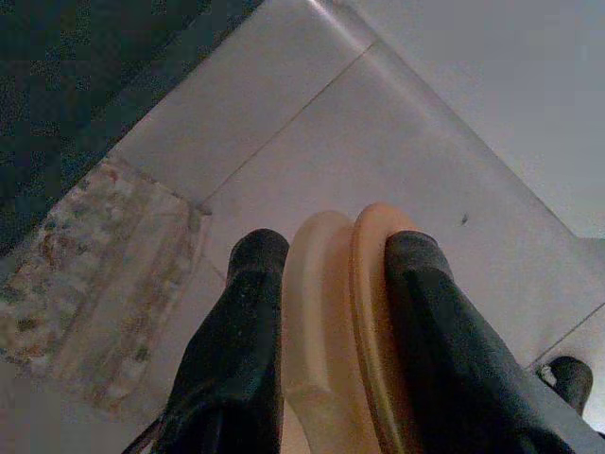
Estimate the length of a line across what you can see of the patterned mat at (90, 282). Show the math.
True span ≈ 34.4 cm
Endpoints: (49, 378), (137, 175)
Apparent span = √((137 − 49)² + (378 − 175)²) = 221 px
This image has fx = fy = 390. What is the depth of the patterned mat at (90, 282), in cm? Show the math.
Depth = focal length × true span / apparent span = 390 × 34.4 / 221 = 60.7 cm
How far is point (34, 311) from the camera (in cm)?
59.2
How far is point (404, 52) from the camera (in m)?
0.618
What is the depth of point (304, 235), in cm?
9.6
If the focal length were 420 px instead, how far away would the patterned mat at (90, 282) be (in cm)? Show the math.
Depth = focal length × true span / apparent span = 420 × 34.4 / 221 = 65.4 cm
